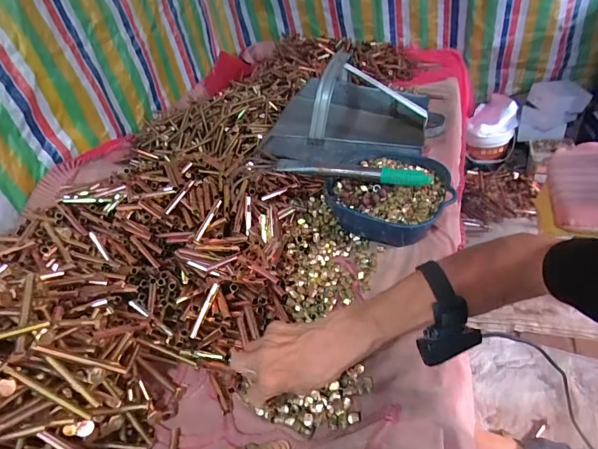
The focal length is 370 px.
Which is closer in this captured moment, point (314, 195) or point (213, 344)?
point (213, 344)

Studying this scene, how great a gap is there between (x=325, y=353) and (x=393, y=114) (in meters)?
0.80

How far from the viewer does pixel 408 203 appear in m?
0.62

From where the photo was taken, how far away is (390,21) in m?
1.57

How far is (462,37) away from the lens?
1.76 metres

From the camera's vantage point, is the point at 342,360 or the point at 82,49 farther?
the point at 82,49

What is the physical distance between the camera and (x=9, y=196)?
928mm

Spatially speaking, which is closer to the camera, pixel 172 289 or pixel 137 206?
pixel 172 289

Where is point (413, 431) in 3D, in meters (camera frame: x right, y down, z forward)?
(0.133, 0.238, 0.421)

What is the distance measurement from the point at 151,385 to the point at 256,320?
0.18 meters

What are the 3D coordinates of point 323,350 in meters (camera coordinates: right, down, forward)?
(0.027, 0.136, 0.401)

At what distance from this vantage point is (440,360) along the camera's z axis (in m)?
0.41

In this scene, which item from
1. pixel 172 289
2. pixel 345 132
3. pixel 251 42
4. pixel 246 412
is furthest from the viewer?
pixel 251 42

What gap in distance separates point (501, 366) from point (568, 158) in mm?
667

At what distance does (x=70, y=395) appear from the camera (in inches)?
16.49

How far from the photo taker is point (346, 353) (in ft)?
1.30

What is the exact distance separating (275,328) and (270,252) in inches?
7.71

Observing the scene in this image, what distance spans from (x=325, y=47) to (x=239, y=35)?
1.504ft

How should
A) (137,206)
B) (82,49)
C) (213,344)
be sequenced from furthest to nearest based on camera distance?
(82,49) → (137,206) → (213,344)

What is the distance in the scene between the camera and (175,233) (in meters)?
0.69

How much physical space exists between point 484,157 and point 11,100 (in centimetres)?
160.1

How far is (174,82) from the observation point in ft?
4.53

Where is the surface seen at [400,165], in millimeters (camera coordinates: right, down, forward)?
(205, -118, 733)
